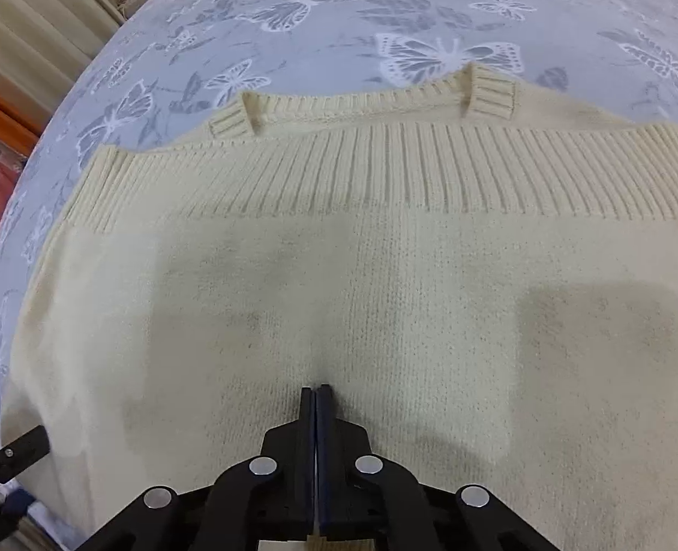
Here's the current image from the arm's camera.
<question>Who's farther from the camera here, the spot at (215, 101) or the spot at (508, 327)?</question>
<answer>the spot at (215, 101)</answer>
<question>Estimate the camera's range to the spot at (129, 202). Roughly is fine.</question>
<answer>8 inches</answer>
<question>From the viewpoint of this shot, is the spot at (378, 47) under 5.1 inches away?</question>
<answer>no</answer>
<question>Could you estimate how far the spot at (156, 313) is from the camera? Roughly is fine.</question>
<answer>6 inches</answer>
